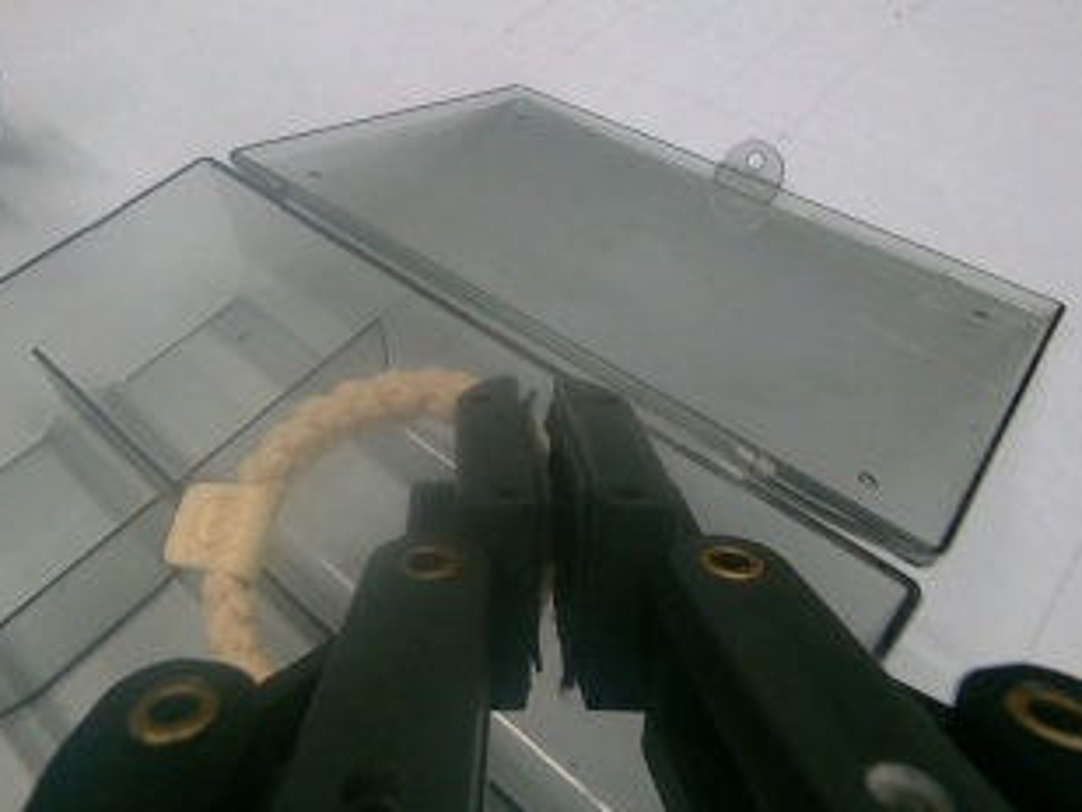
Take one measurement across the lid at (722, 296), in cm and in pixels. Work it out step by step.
Real span ≈ 21.0 cm
Edge pixels: (390, 117), (994, 444)
Apparent span = √((994 − 390)² + (444 − 117)²) = 687 px
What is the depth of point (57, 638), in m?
0.162
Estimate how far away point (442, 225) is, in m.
0.235
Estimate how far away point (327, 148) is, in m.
0.262
